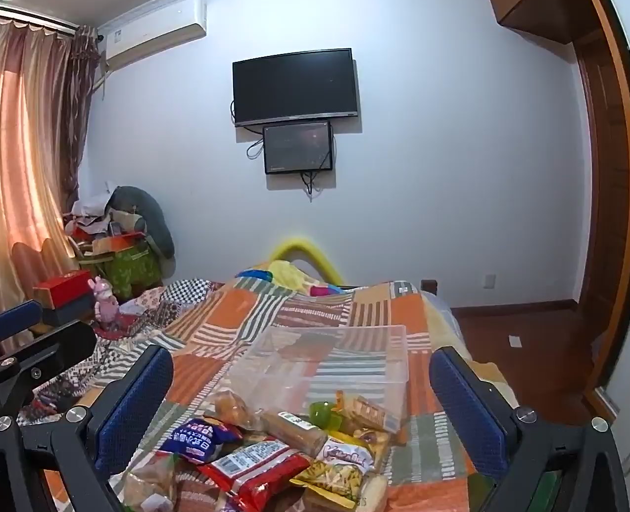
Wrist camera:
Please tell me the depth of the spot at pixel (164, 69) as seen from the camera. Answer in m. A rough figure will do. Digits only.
1.6

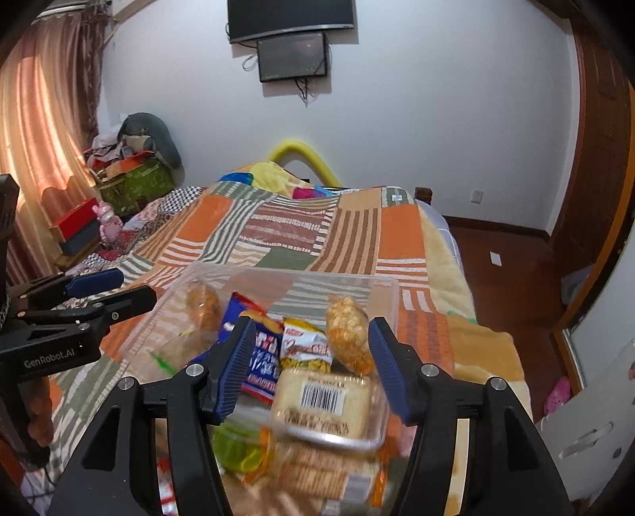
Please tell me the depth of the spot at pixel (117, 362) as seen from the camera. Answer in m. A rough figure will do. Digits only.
0.3

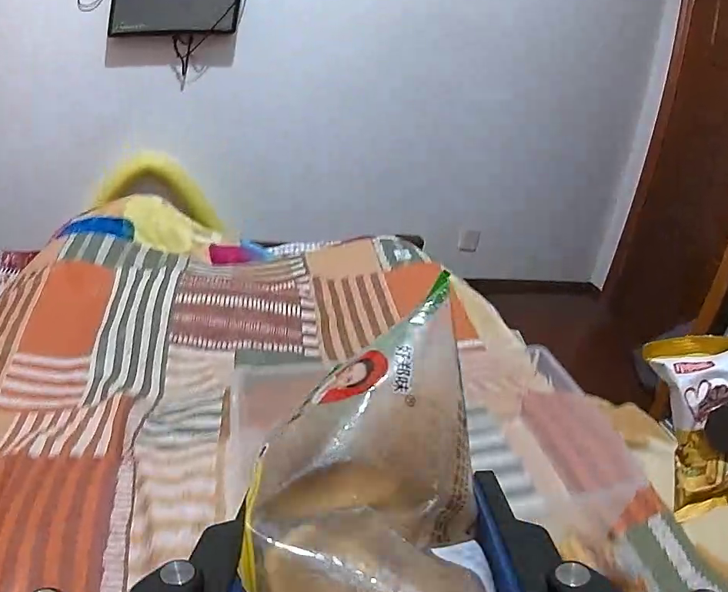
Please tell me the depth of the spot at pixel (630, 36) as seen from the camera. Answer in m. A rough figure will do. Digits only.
1.7

